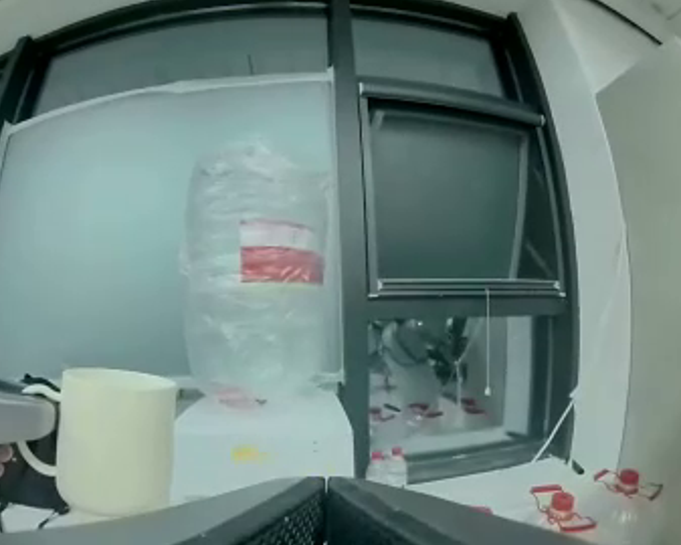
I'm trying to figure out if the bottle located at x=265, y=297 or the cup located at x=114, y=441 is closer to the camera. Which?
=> The cup
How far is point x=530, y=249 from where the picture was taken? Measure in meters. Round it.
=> 1.34 meters
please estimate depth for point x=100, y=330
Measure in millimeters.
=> 987 millimeters
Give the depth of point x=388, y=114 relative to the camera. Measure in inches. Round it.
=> 48 inches
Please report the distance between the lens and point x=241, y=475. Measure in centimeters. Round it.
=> 37 centimeters
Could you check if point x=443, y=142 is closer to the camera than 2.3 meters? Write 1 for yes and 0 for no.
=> 1
